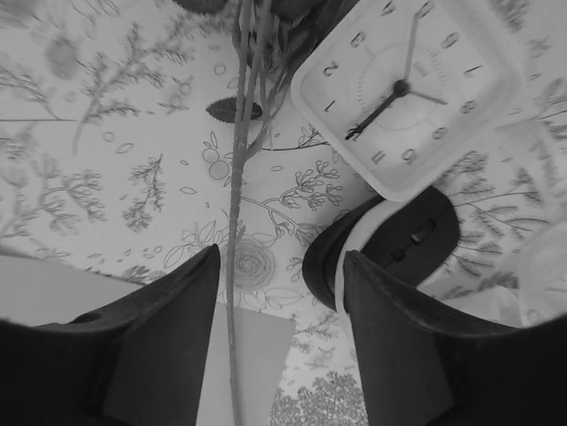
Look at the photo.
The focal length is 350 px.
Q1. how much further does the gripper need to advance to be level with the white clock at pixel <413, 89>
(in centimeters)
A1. 6.7

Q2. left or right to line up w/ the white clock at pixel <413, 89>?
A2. right

